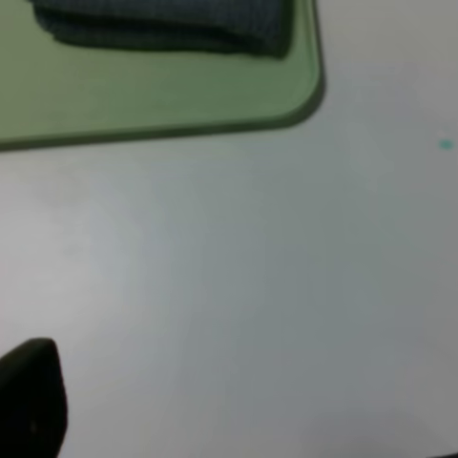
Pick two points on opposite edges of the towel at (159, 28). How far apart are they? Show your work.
Real span: about 16.5 cm
Edges: (44, 28), (290, 28)
Apparent span = 290 - 44 = 246 px
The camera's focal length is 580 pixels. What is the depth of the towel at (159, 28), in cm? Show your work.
Distance = focal length * real span / apparent span = 580 * 16.5 / 246 = 38.9 cm
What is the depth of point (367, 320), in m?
0.359
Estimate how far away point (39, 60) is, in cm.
39.6
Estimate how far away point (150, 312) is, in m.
0.358
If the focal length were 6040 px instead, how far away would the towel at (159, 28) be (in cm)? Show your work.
Distance = focal length * real span / apparent span = 6040 * 16.5 / 246 = 405.1 cm
